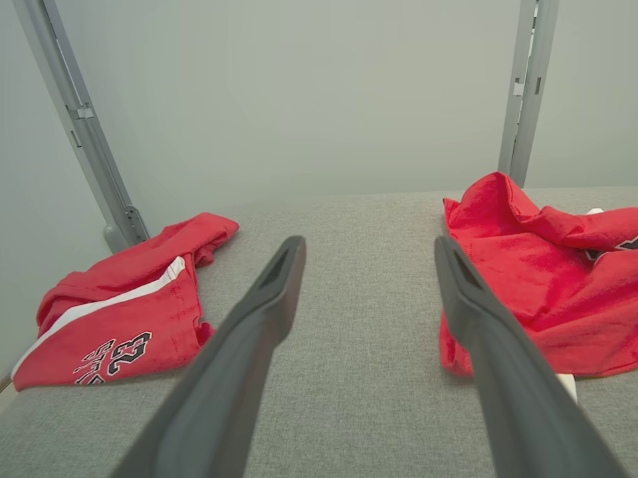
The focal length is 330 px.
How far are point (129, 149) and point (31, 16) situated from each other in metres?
0.307

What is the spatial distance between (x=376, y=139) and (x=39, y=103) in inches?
26.07

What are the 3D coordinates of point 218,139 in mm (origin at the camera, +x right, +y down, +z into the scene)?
(-239, -239, 797)

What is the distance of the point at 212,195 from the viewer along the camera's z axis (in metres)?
0.875

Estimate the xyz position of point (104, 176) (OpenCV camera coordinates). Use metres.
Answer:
(-0.524, -0.155, 0.837)

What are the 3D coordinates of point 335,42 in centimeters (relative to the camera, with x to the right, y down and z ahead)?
(3.5, -41.2, 65.8)

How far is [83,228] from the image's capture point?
0.725 meters

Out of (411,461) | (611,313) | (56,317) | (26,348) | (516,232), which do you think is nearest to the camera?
(411,461)

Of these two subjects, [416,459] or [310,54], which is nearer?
[416,459]

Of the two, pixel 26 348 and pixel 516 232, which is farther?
pixel 26 348

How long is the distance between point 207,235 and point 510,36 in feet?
2.280

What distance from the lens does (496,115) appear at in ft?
2.227

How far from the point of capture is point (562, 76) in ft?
2.024

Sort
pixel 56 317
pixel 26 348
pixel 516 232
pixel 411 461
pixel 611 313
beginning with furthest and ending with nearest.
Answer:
pixel 26 348, pixel 56 317, pixel 516 232, pixel 611 313, pixel 411 461

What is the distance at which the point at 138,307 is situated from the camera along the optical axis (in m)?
0.315

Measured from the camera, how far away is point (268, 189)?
2.773ft

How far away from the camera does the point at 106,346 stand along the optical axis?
0.289 m

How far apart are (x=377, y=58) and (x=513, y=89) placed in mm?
304

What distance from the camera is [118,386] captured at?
0.855 ft

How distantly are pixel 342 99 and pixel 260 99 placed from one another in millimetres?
185

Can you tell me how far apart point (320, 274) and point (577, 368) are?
0.224 m

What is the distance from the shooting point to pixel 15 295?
1.914 ft

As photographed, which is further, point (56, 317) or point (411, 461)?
point (56, 317)
